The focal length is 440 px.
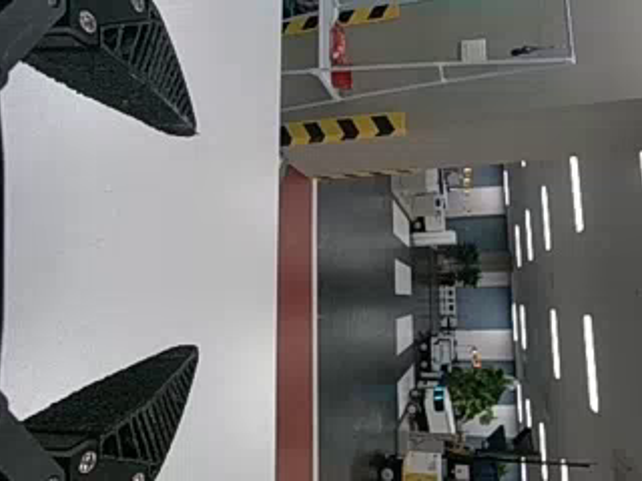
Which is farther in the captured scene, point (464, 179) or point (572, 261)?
point (464, 179)

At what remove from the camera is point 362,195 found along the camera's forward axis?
4.867 m

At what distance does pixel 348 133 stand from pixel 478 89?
709 millimetres

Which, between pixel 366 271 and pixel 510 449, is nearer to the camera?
pixel 366 271

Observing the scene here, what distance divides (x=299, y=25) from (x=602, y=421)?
597.0cm

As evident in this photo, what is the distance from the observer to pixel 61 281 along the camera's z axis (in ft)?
1.004

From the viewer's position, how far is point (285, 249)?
2792 mm

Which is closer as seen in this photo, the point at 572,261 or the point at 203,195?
the point at 203,195

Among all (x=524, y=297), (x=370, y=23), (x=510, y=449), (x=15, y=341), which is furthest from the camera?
(x=524, y=297)

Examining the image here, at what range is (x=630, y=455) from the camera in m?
4.413

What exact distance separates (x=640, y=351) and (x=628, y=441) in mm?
1238

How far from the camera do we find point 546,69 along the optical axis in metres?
2.013

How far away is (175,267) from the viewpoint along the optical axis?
417 millimetres

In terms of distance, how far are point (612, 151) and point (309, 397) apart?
8.342 feet

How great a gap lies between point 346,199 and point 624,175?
9.446 ft

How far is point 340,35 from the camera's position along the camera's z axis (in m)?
2.171

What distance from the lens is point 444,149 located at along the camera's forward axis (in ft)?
8.343

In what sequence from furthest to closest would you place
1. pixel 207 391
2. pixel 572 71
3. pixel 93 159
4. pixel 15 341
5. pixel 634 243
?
pixel 634 243, pixel 572 71, pixel 207 391, pixel 93 159, pixel 15 341

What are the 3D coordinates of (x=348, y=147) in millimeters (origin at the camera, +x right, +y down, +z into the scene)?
(162, -540, 2515)

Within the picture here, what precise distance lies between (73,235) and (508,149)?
262.1 centimetres

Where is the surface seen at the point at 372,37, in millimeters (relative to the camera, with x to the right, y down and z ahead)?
(283, -1114, 2351)

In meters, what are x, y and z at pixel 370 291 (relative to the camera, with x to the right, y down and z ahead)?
(0.574, 0.585, 4.972)

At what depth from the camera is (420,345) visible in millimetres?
9250
